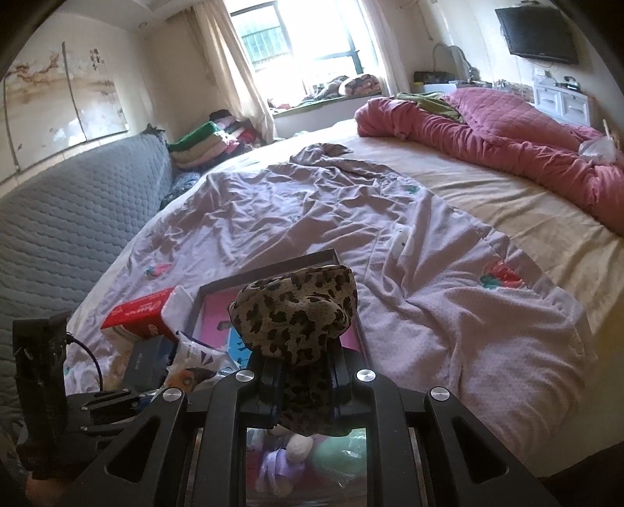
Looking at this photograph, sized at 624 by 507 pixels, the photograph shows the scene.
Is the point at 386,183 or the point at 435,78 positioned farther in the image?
the point at 435,78

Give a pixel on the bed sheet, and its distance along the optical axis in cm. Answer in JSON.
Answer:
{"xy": [351, 218], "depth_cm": 46.0}

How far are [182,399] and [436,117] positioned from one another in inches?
39.33

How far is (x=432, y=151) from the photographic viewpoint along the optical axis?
68.8 centimetres

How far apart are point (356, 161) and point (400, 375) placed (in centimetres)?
62.3

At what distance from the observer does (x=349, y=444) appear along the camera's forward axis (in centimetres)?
13.6

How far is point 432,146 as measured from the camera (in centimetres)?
70.0

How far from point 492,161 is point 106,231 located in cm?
146.5

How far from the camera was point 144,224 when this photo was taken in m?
1.09

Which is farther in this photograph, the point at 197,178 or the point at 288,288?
the point at 197,178

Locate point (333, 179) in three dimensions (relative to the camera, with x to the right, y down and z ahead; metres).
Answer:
(0.071, -0.238, 0.625)

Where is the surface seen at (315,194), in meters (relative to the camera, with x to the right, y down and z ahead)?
(0.018, -0.170, 0.549)

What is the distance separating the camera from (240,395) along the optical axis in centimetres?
6.9

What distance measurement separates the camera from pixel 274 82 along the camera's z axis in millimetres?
2675

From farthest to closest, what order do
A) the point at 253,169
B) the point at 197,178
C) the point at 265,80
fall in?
1. the point at 265,80
2. the point at 197,178
3. the point at 253,169

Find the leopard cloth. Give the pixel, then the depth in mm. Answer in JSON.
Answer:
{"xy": [296, 316], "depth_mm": 91}

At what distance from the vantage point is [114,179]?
0.93 meters

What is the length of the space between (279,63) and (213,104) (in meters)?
1.27

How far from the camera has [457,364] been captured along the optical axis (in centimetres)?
17.7
